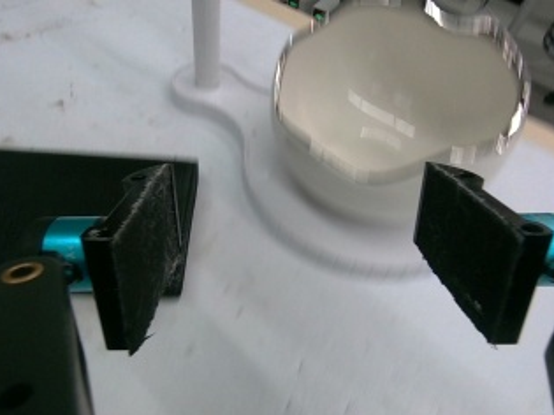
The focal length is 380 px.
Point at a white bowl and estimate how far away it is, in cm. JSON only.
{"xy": [400, 92], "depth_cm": 25.6}
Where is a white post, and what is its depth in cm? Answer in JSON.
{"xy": [203, 44], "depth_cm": 28.1}
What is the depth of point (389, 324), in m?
0.209
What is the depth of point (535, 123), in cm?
35.5
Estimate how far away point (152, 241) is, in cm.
9.2
